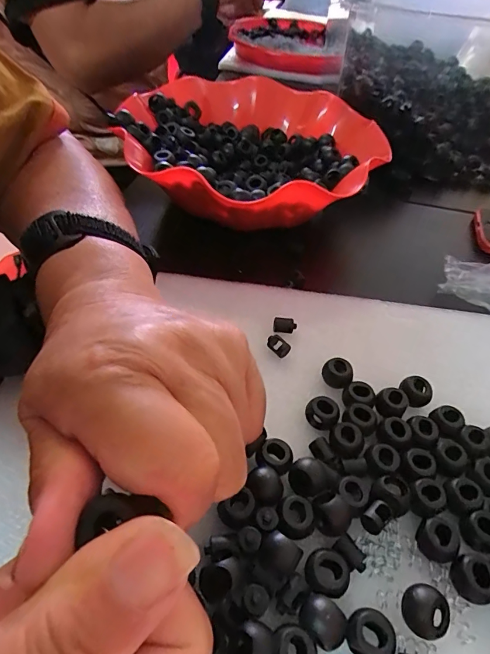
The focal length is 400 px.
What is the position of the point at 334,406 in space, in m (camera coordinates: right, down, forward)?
(0.047, 0.042, 0.214)

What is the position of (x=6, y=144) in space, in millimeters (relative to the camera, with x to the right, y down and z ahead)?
(-142, -108, 240)

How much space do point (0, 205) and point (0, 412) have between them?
0.14 meters

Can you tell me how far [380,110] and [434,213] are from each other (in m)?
0.11

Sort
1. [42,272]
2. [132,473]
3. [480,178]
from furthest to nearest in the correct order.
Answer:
[480,178] > [42,272] > [132,473]

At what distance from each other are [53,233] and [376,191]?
1.058ft

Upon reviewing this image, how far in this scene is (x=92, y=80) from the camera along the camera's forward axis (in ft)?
1.62

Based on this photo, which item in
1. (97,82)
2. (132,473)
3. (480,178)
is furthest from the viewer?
(97,82)

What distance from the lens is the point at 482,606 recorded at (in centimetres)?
16.7

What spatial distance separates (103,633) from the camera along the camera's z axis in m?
0.08

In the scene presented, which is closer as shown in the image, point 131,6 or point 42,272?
point 42,272

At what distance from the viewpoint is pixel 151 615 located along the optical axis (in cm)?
8.8

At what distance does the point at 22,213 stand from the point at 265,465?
216mm

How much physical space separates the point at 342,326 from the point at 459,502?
0.398 feet

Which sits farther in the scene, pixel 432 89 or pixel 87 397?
pixel 432 89

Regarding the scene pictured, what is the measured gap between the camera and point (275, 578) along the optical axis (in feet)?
0.54

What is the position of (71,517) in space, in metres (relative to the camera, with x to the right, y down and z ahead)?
(-0.042, 0.046, 0.097)

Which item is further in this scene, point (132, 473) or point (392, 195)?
point (392, 195)

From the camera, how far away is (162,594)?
89 mm

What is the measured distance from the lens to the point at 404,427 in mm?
211

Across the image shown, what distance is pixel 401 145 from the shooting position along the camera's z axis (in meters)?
0.42

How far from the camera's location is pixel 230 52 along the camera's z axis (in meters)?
0.66

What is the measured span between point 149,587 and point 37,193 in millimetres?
233
